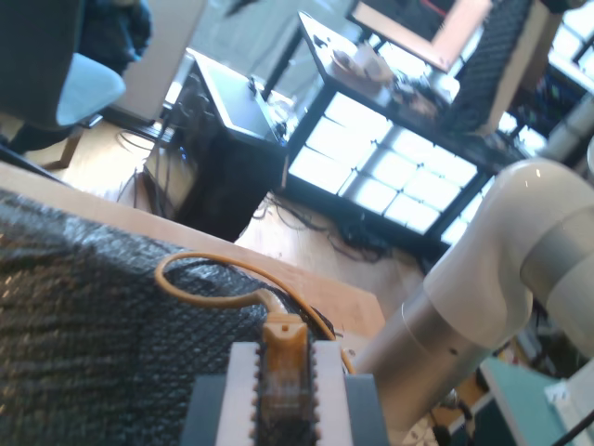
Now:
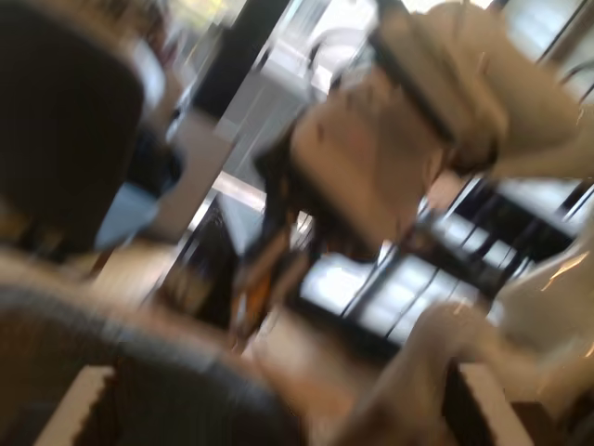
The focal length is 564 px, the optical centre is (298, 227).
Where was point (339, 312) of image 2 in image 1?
[334, 190]
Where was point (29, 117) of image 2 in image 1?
out of view
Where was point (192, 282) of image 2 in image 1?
[175, 166]
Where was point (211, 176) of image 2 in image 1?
[182, 44]
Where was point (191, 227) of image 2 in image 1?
[167, 105]
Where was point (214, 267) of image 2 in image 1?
[197, 149]
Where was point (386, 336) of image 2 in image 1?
[383, 214]
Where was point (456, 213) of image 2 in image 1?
[460, 73]
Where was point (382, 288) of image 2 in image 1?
[377, 163]
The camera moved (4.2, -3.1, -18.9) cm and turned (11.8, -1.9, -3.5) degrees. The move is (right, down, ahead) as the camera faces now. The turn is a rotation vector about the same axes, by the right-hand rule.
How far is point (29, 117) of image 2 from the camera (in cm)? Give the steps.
In image 1: out of view, so can't triangulate
Estimated depth ~ 120.7 cm
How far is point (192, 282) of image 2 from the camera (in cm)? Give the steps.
In image 1: (175, 166)
Lens distortion: small
Corrected for the turn = (175, 166) rotated by (-11.8, 1.9, 3.5) degrees = (195, 276)
Parallax in y = 276 - 282 = -6 px, too small to triangulate
Estimated depth ~ 224.0 cm
